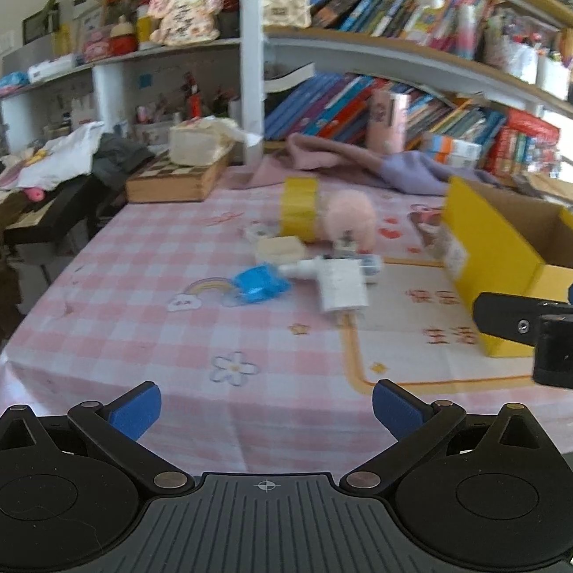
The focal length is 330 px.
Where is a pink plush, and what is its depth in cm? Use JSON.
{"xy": [349, 216], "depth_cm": 37.6}
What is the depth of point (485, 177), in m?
0.61
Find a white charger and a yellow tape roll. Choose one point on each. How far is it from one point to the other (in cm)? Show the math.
White charger: at (341, 289), depth ~ 31.2 cm
Yellow tape roll: at (299, 210), depth ~ 38.9 cm
Offset across the image ~ 10.5 cm
Depth offset = 38.9 - 31.2 = 7.7 cm
Distance = sqrt(offset across the image**2 + depth offset**2) = sqrt(10.5**2 + 7.7**2) = 13.0 cm
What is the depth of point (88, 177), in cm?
58.1
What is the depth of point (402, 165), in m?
0.58
